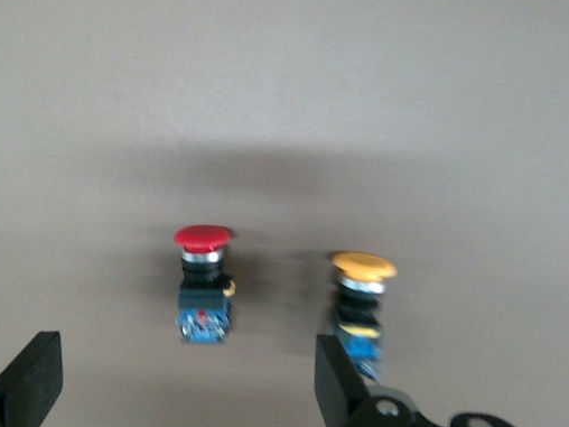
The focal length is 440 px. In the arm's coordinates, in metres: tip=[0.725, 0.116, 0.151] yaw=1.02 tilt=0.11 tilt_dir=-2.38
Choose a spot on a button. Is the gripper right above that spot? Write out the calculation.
Button: pixel (205, 299)
Where the gripper would land: (226, 254)
Gap right in the picture ~ -0.014 m
Gap up in the picture ~ -0.029 m
Picture right, in the arm's axes = (cos(yaw), sin(yaw)) = (cos(1.02), sin(1.02)) = (0.523, 0.852)
Picture up, in the arm's axes = (-sin(yaw), cos(yaw)) = (-0.852, 0.523)
Move = gap right * picture right + gap up * picture up = -0.014 * (0.523, 0.852) + (-0.029) * (-0.852, 0.523) = (0.017, -0.027) m
New position = tip + move = (0.725, 0.116) + (0.017, -0.027) = (0.742, 0.089) m
Distance to move = sqrt(0.017**2 + (-0.027)**2) = 0.032 m
Lined up (within 0.02 m)? 0.032 >= 0.02, so no
